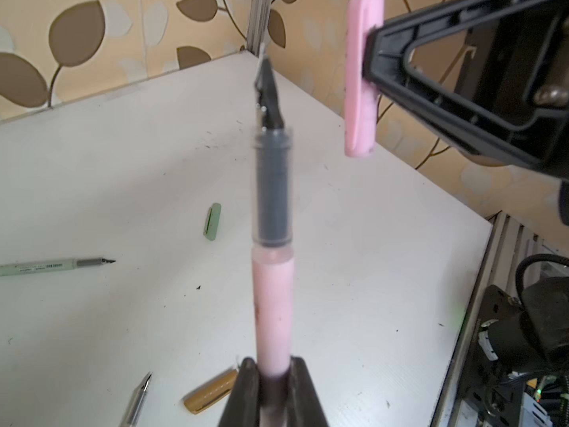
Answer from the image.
Would point 24,137 be farther from the viewpoint than point 314,13? Answer: no
Checking: how far is point 24,137 from point 60,321? No need to be exact. Answer: ~0.30 m
From this vantage point, how far off is point 157,63? No need to be exact. Answer: ~0.57 m
Camera-to-point 60,321 range? No need to be exact. Answer: ~0.27 m
point 88,74 vs point 509,148, which is further away Answer: point 88,74
So how far is point 509,148 from point 314,13? No need to be exact. Answer: ~0.66 m
